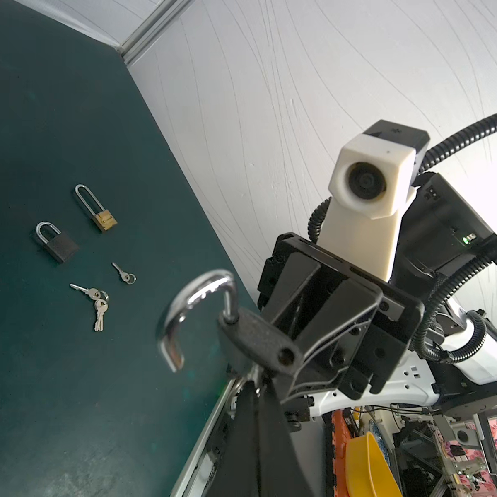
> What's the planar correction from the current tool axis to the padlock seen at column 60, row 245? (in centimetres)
24.0 cm to the left; 7.6 cm down.
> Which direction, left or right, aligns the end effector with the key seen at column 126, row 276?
Left.
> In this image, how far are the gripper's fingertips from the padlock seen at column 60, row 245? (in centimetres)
About 35.4 cm.
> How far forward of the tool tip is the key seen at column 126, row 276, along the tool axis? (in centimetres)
About 29.8 cm.
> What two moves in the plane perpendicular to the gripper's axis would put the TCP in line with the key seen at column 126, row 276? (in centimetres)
19.2 cm to the left; 15.3 cm down.
